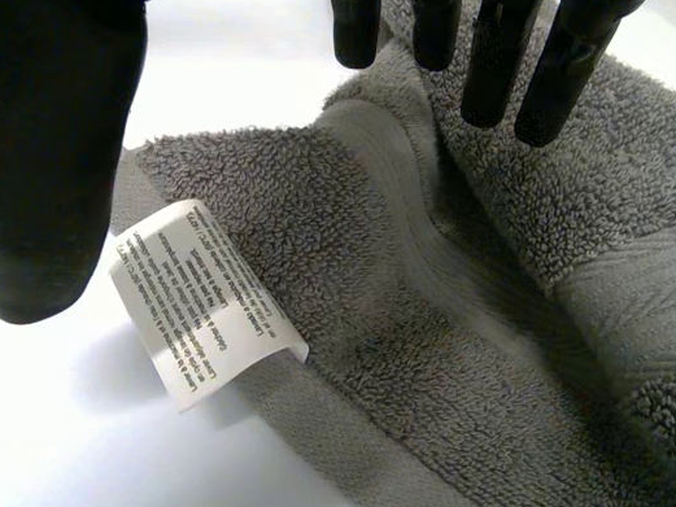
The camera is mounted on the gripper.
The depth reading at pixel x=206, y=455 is 13.6cm.
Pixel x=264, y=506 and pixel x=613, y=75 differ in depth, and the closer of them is pixel x=264, y=506.
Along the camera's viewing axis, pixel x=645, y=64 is 45.5cm out.
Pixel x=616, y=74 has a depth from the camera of 18.4cm.
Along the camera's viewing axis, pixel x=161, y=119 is 21.4cm out.
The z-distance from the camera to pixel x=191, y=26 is 25.1cm.
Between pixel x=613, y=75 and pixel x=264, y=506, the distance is 18.4cm.
